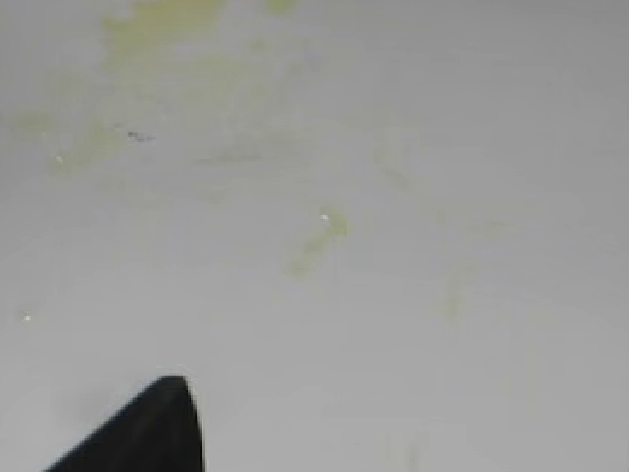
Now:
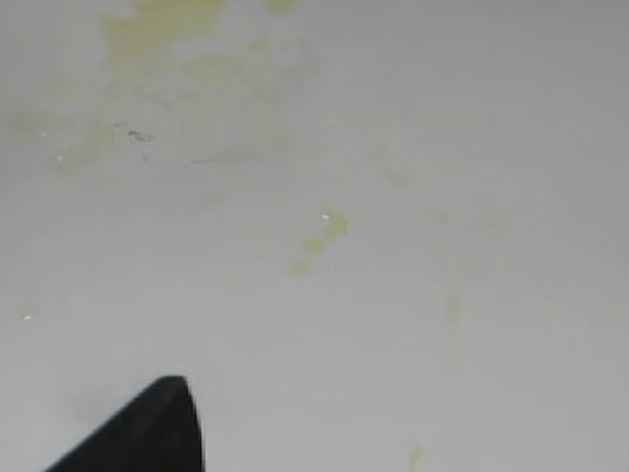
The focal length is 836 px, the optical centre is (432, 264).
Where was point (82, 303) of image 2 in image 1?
[81, 303]
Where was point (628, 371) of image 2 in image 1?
[625, 371]
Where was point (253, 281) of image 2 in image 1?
[252, 281]
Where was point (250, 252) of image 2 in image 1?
[248, 252]
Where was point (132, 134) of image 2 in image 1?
[131, 134]
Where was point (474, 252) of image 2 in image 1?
[472, 252]
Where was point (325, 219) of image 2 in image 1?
[324, 219]
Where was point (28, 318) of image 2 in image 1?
[26, 319]
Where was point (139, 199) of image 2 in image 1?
[138, 199]
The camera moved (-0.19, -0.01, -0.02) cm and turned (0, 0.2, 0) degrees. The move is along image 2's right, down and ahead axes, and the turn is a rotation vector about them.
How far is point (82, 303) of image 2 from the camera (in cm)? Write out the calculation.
Match in image 1: (81, 303)
Lens distortion: small
Corrected for the turn = (81, 303) rotated by (0, -0.2, 0) degrees = (78, 303)
Shift in x = 78 − 82 = -4 px, too small to triangulate
Depth by eye ≈ 36.6 cm
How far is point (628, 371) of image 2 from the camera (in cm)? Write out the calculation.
Match in image 1: (625, 371)
Lens distortion: small
Corrected for the turn = (625, 371) rotated by (0, -0.2, 0) degrees = (622, 371)
Shift in x = 622 − 628 = -6 px, too small to triangulate
Depth by eye ≈ 36.8 cm
